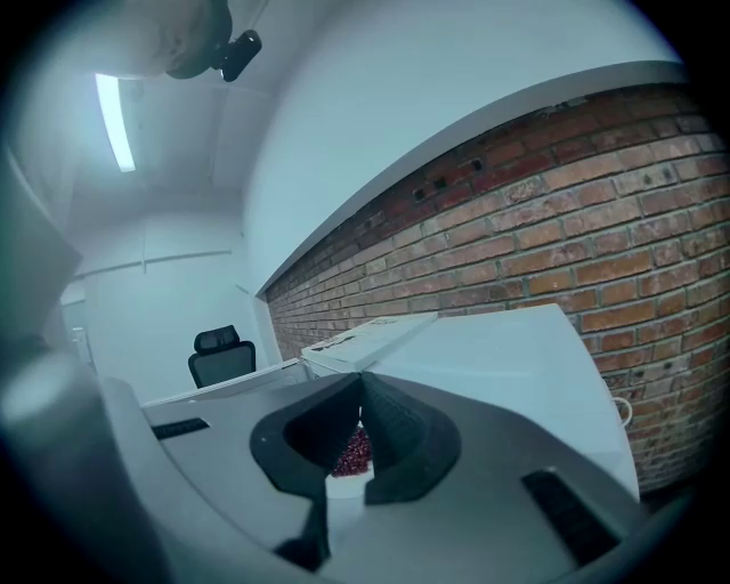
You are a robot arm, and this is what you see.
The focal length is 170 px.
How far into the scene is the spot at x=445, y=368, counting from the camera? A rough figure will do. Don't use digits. seventeen centimetres
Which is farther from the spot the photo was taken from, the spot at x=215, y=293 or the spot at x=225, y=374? the spot at x=215, y=293
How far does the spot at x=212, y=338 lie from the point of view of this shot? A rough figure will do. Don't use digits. one hundred four centimetres
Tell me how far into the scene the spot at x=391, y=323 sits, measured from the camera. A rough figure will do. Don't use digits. forty-one centimetres
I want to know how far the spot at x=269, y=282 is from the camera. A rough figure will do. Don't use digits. one hundred fifty-nine centimetres
